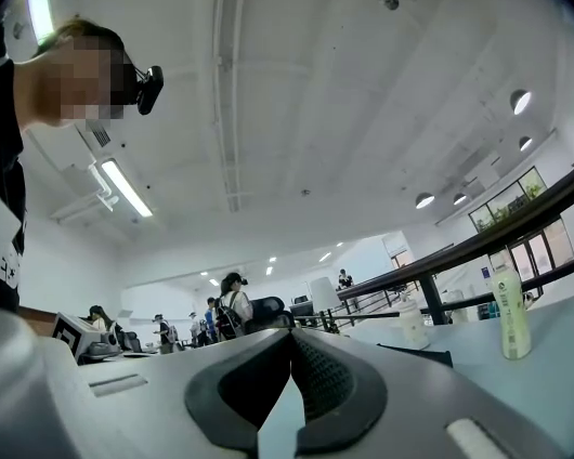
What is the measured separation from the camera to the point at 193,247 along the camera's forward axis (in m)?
3.231

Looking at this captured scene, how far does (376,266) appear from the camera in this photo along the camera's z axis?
4.722 m

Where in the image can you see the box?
[435, 355]

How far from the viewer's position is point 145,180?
225.8cm

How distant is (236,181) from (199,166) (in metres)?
0.725

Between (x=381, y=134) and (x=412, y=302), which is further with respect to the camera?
(x=381, y=134)

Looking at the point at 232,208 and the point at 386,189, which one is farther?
the point at 386,189

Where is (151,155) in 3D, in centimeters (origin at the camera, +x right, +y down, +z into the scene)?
(-204.5, -117.3, 199.2)

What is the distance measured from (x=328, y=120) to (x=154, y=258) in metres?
4.394

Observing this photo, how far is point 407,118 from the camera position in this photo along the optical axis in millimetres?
2671

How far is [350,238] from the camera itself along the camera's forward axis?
397.3 cm

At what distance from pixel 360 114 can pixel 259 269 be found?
4.559m

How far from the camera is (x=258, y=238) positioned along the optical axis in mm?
3578

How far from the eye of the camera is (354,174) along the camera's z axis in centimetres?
403.7

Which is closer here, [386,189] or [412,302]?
[412,302]

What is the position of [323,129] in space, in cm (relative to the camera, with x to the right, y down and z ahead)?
(64.8, -183.5, 274.5)

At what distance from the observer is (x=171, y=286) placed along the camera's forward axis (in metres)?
4.104

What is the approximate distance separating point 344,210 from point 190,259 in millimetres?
3940
